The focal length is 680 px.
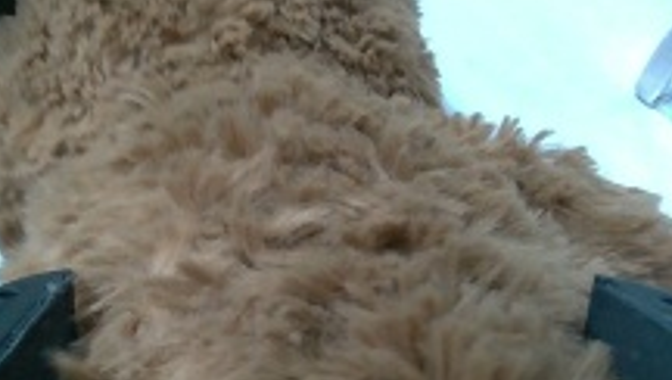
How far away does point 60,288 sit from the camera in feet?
0.28

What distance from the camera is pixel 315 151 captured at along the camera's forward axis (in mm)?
101

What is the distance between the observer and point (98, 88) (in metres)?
0.15

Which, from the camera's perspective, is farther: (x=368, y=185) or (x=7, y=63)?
(x=7, y=63)

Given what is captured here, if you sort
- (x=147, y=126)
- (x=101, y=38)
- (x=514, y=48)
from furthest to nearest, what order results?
(x=514, y=48)
(x=101, y=38)
(x=147, y=126)

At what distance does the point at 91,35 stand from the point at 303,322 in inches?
4.17

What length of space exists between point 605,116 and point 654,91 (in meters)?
0.02

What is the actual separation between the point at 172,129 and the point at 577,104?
22.0 centimetres

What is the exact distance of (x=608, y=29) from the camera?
32.5 centimetres

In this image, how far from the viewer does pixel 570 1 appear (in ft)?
1.14

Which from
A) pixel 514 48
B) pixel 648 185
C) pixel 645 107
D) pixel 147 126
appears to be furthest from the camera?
pixel 514 48

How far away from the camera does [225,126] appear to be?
10.7 centimetres

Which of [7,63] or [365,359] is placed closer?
[365,359]

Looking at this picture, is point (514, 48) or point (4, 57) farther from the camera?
point (514, 48)

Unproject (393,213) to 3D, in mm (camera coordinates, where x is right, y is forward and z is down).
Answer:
(7, 91, 3)

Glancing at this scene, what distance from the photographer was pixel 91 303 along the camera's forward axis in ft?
0.29

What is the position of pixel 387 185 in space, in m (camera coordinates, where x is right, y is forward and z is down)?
(0.007, 0.098, 0.000)

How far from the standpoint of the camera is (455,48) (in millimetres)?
338

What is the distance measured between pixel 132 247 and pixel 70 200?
0.03m

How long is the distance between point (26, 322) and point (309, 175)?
4.3 cm

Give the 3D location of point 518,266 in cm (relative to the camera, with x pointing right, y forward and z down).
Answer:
(2.4, 9.2, 1.0)

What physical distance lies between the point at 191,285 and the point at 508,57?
0.880ft

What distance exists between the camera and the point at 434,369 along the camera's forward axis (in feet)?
0.24
